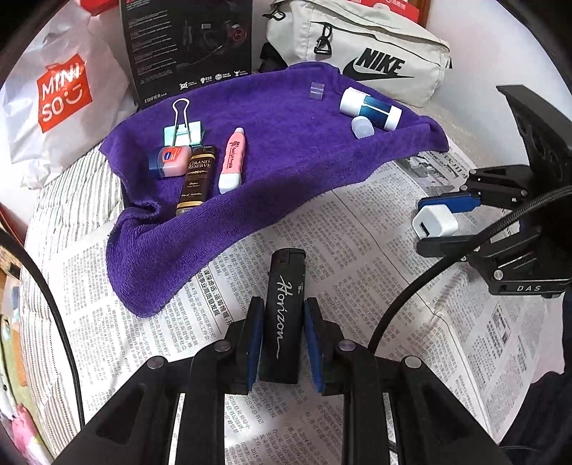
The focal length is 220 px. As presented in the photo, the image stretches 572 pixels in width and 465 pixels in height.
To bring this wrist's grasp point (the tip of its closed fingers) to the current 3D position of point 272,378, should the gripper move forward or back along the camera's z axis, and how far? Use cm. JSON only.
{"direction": "back", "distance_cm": 3.1}

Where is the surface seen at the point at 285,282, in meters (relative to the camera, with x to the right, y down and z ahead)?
(0.002, 0.019, 0.123)

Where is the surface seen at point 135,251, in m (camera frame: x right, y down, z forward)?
(-0.079, 0.002, 0.099)

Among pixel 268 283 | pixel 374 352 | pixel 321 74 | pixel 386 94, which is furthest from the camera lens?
pixel 386 94

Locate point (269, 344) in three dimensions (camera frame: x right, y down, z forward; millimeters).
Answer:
(-7, 50, 107)

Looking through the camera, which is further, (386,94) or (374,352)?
(386,94)

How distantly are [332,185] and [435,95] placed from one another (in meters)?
0.590

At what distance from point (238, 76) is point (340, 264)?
381 millimetres

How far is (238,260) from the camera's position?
0.464ft

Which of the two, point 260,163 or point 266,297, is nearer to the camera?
point 266,297

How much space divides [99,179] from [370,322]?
0.303m

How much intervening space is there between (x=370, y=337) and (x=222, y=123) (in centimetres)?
25.1

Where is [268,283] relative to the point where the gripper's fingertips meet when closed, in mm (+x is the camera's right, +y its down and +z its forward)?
(-9, -13, 4)

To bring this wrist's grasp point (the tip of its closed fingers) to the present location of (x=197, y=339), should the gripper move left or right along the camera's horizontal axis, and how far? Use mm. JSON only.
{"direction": "left", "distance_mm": 49}

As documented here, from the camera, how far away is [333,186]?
0.166 m

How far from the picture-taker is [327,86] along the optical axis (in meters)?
0.275

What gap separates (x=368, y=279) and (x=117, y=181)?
0.254 metres

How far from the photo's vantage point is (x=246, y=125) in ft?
0.699

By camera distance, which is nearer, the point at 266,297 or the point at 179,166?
the point at 266,297

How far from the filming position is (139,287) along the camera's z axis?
10.9 centimetres

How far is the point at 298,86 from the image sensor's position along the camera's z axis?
0.269 m

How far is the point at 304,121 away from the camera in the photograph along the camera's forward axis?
8.79 inches

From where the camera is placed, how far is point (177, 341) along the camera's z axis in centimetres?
11.2

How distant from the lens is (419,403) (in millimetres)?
45

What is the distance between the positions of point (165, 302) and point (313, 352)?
0.096 meters

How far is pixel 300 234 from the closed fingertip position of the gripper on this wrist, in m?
0.051

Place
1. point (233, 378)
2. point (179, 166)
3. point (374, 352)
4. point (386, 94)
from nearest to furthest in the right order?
point (233, 378) < point (374, 352) < point (179, 166) < point (386, 94)
